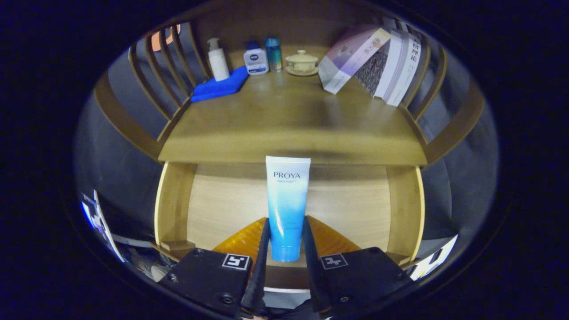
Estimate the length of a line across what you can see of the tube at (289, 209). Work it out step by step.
Physical size ≈ 3.3 cm
Opposite edges: (268, 209), (305, 210)
Apparent size = √((305 - 268)² + (210 - 209)²) = 37 px
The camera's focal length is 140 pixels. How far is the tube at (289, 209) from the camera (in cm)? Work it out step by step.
Distance = focal length · physical size / apparent size = 140 · 3.3 / 37 = 12.5 cm
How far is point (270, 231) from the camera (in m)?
0.12
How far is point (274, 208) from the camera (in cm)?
12.1
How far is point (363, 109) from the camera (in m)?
0.24
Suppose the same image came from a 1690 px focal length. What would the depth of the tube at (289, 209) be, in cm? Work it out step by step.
Distance = focal length · physical size / apparent size = 1690 · 3.3 / 37 = 150.7 cm
